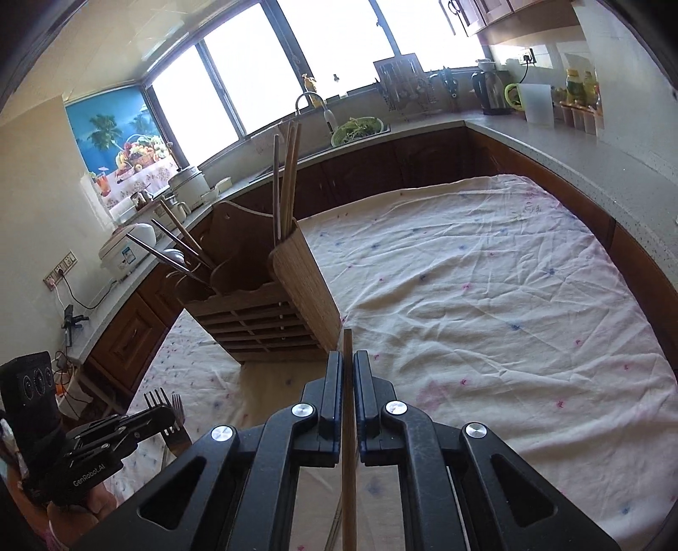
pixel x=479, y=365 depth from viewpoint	8in
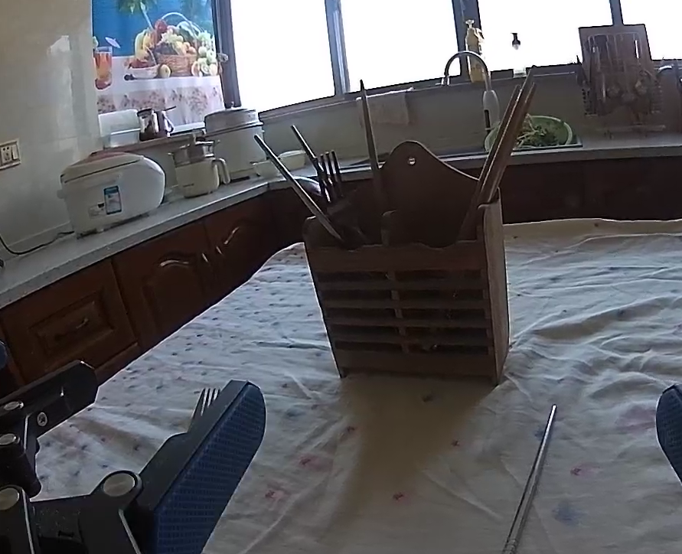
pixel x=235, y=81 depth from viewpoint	95in
